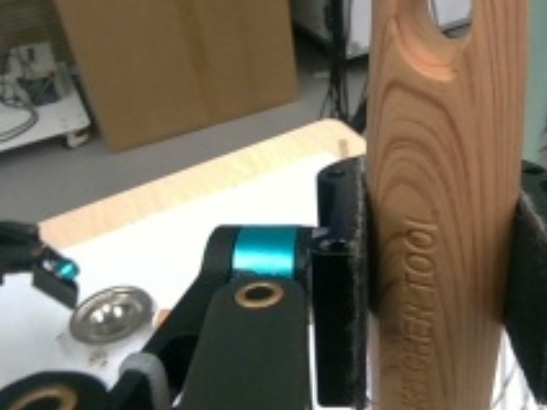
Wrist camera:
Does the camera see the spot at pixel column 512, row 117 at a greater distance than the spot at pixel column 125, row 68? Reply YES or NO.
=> NO
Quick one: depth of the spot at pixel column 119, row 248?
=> 66 cm
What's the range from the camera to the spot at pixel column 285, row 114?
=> 216 cm
